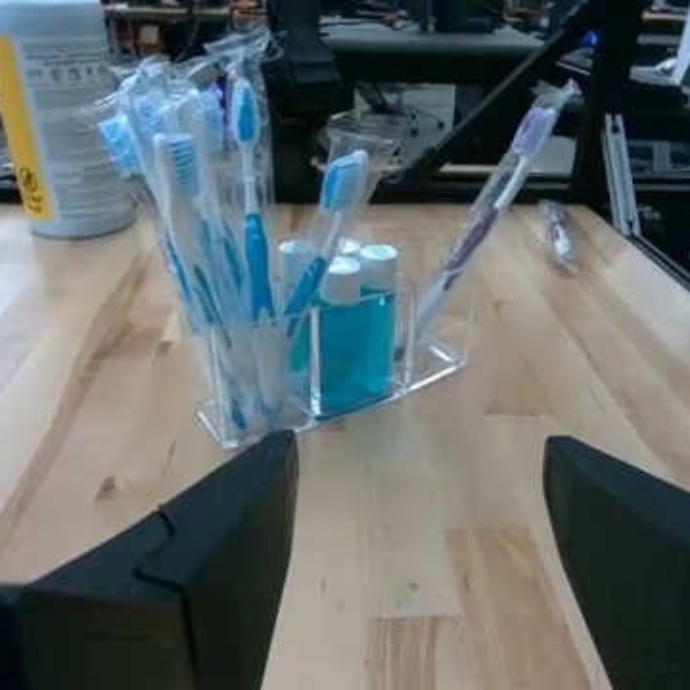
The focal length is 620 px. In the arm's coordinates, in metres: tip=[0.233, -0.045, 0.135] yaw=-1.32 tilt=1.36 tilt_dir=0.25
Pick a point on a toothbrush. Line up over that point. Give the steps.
Toothbrush: at (537, 125)
Where the gripper would land: below the image
Error right in the image ≈ 0.099 m
Error up in the image ≈ 0.335 m
Image right, in the arm's axes = (cos(yaw), sin(yaw)) = (cos(-1.32), sin(-1.32)) = (0.248, -0.969)
Image up, in the arm's axes = (-sin(yaw), cos(yaw)) = (0.969, 0.248)
Move = error right × image right + error up × image up = 0.099 × (0.248, -0.969) + 0.335 × (0.969, 0.248) = (0.349, -0.013) m
Goal = tip + move = (0.233, -0.045) + (0.349, -0.013) = (0.582, -0.058) m
Length of the move = √(0.349² + (-0.013)²) = 0.349 m
Lined up before moving (within 0.02 m)? 0.349 ≥ 0.02, so no
